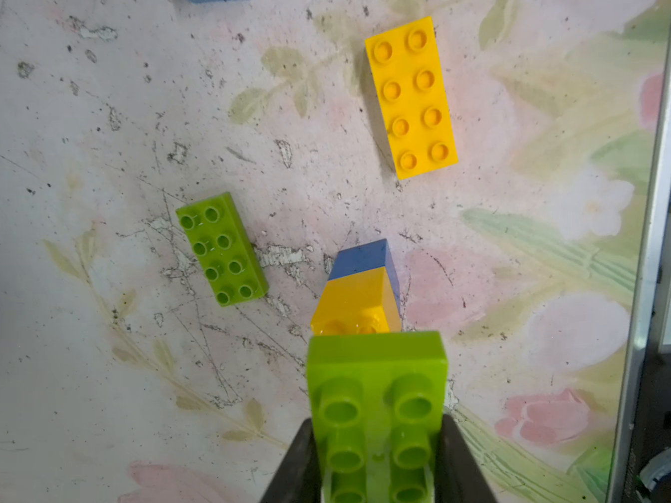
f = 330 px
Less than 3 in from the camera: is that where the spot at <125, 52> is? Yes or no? No.
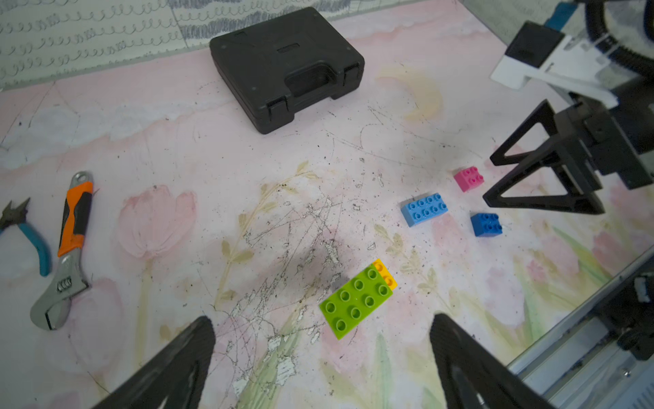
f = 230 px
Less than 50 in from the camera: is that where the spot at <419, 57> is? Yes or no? Yes.
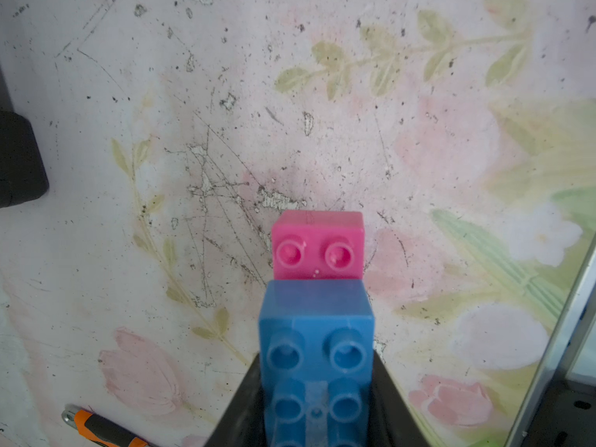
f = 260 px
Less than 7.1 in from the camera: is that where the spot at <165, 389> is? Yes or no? No.
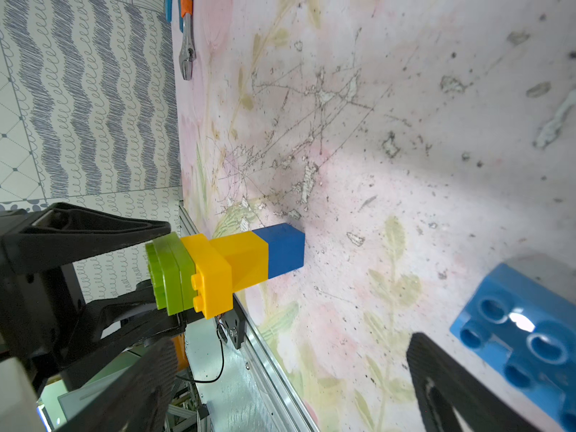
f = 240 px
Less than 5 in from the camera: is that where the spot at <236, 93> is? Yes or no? No.
